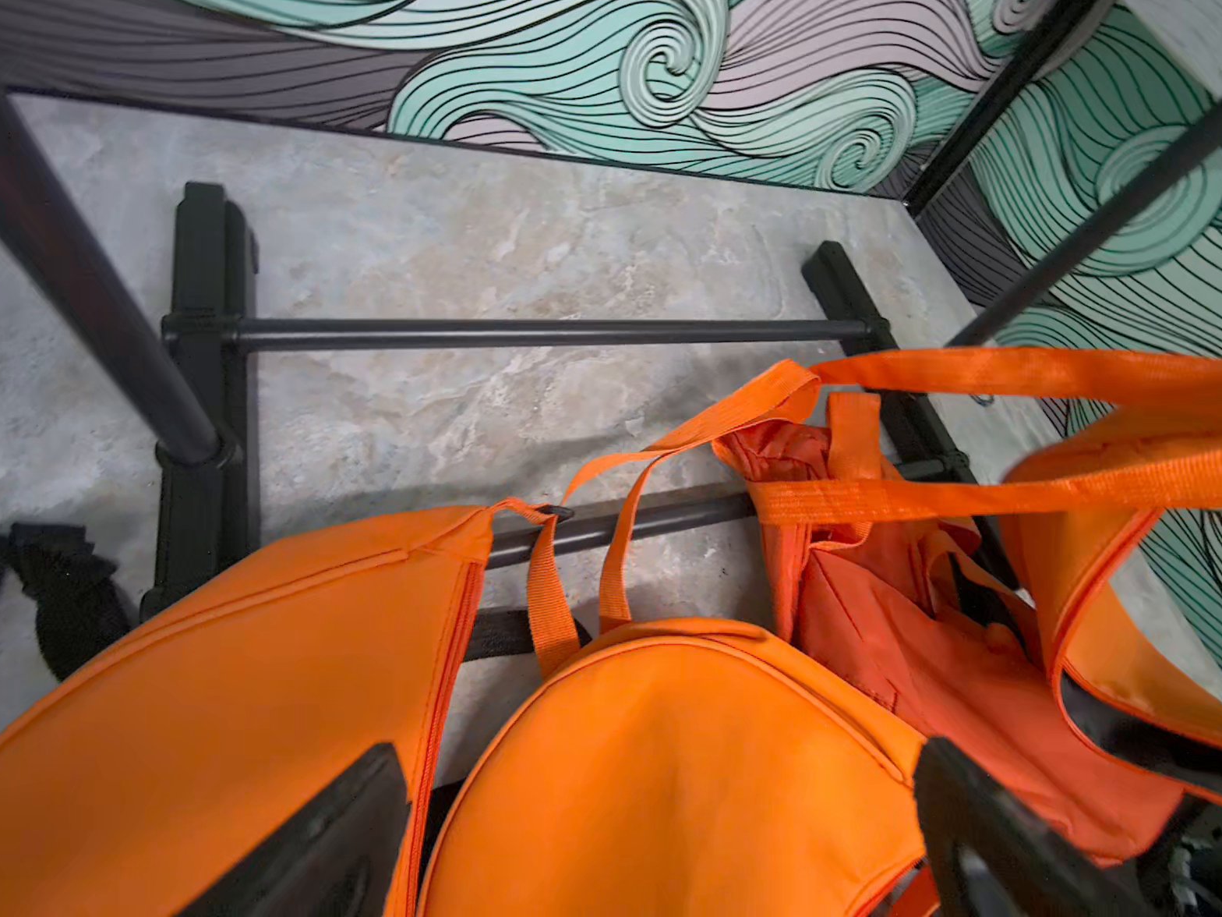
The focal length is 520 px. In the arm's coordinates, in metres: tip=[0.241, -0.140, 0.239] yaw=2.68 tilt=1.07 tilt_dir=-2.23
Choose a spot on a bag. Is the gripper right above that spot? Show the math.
Bag: at (1139, 470)
Going straight down, the gripper lands at: (522, 792)
Error right in the picture ≈ 0.212 m
Error up in the picture ≈ 0.102 m
Picture right, in the arm's axes = (cos(yaw), sin(yaw)) = (cos(2.68), sin(2.68)) = (-0.895, 0.445)
Picture up, in the arm's axes = (-sin(yaw), cos(yaw)) = (-0.445, -0.895)
Move = error right × picture right + error up × picture up = 0.212 × (-0.895, 0.445) + 0.102 × (-0.445, -0.895) = (-0.235, 0.003) m
Target = tip + move = (0.241, -0.140) + (-0.235, 0.003) = (0.006, -0.137) m
Distance to move = √((-0.235)² + 0.003²) = 0.235 m
Lined up (within 0.02 m)? 0.235 ≥ 0.02, so no
